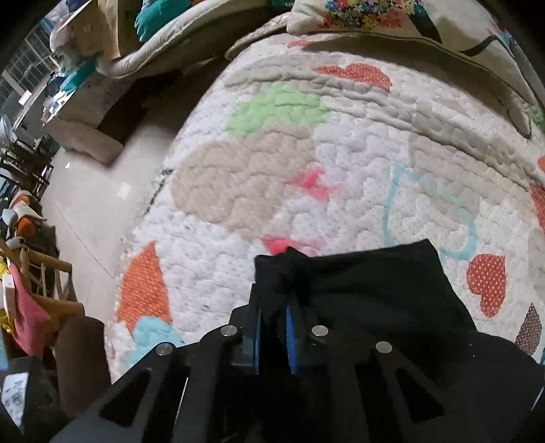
> What's the depth of the surface at (236, 224) in this frame in millimetres? Return JSON.
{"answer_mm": 154}
> From this vantage point, how far off is the tiled floor near (102, 177) in millimetres? Return JSON.
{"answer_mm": 800}
> Which one is more distant from the lens: the surface at (129, 96) or the surface at (320, 303)? Return JSON.
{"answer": "surface at (129, 96)"}
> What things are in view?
A heart-patterned quilt, dark fabric with small round studs or buttons, patterned fabric at the top, a light floor and assorted clutter.
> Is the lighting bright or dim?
Fairly dim, with dark shadows
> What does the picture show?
A dark, crumpled piece of fabric lies on a pale quilted bed cover with colourful hearts, with a floor and some clutter to the left.
> In this picture, how far from the camera is the point near (367, 283) in millimetres? Return JSON.
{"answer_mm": 121}
